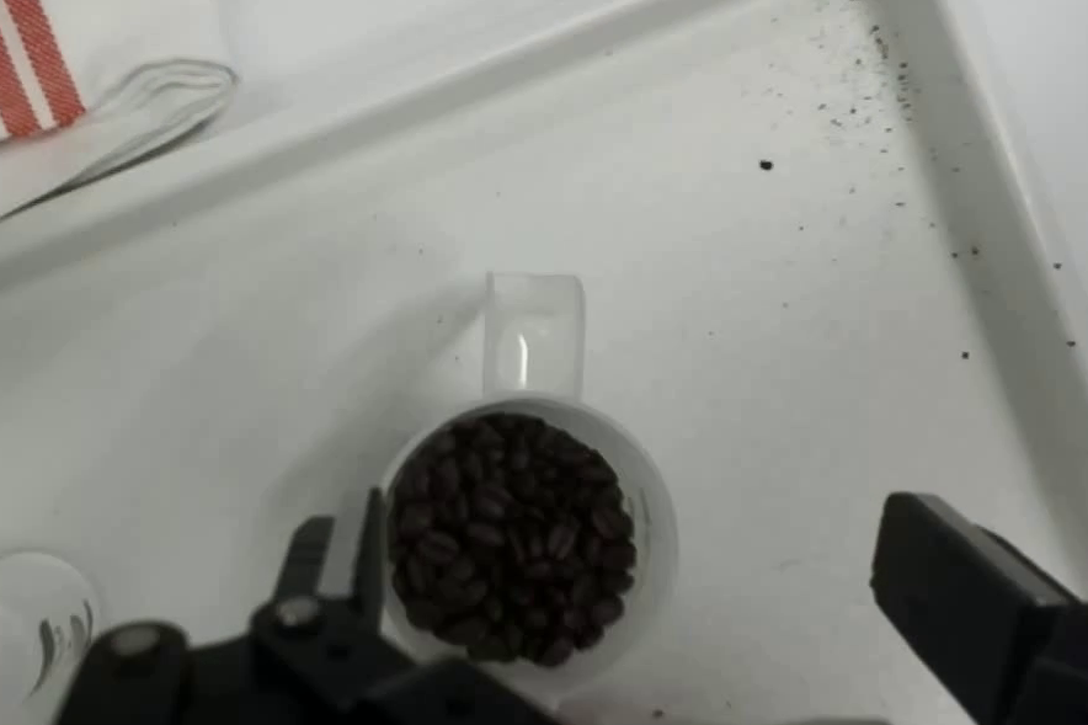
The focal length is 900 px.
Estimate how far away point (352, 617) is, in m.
0.115
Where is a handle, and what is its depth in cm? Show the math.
Location: (533, 331)
Endpoints: (484, 335), (585, 339)
Span in pixels = √((585 − 484)² + (339 − 335)²) = 101 px
Real span ≈ 3.6 cm
Distance = focal length × real span ÷ span in pixels = 900 × 3.6 ÷ 101 = 32.1 cm
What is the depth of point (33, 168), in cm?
28.8
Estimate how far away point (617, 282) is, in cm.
32.3
